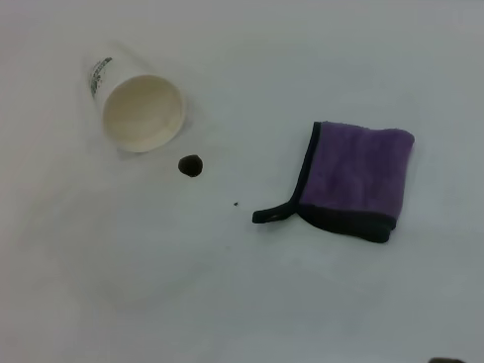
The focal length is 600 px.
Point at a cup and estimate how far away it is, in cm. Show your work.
Pixel: (141, 106)
Endpoints: (102, 126), (155, 73)
Size in pixels = sqrt((155 - 102)**2 + (126 - 73)**2) = 75 px
True size ~ 7.9 cm
Depth = focal length * true size / size in pixels = 600 * 7.9 / 75 = 63.2 cm
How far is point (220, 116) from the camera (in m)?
0.673
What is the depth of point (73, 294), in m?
0.564
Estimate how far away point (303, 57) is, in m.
0.712
